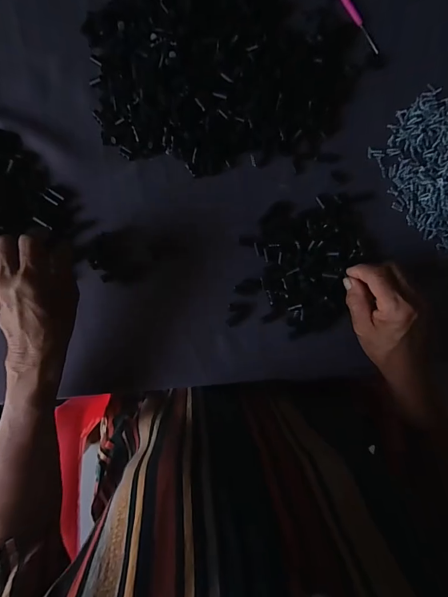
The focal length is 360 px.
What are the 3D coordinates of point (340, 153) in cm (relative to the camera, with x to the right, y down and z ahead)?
(14.6, -18.2, 44.3)

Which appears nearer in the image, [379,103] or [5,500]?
[5,500]

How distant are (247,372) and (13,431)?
23.5cm

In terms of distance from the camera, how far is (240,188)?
42.0cm

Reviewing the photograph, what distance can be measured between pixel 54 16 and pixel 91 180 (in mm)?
205

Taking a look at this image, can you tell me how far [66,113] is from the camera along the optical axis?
413 millimetres

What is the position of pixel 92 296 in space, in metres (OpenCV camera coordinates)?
(-0.147, -0.003, 0.395)

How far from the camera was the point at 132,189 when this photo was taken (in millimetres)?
413

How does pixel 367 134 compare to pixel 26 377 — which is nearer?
pixel 26 377

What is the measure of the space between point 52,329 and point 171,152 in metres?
0.238

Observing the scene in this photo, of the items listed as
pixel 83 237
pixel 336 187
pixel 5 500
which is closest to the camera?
pixel 5 500

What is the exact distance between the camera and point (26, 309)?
0.298 meters

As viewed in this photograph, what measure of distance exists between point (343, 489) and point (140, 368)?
8.98 inches

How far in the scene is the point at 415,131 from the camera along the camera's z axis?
454mm

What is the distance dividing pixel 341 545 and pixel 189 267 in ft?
0.938

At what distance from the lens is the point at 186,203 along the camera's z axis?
40.9 centimetres

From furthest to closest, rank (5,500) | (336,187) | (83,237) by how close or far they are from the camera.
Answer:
(336,187) → (83,237) → (5,500)

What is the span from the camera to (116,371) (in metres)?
0.382

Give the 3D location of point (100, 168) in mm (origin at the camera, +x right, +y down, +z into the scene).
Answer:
(-145, -153, 414)

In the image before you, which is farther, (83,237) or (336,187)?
(336,187)

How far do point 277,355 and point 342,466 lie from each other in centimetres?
15.2

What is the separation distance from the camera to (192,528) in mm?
215

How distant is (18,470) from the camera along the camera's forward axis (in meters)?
0.313
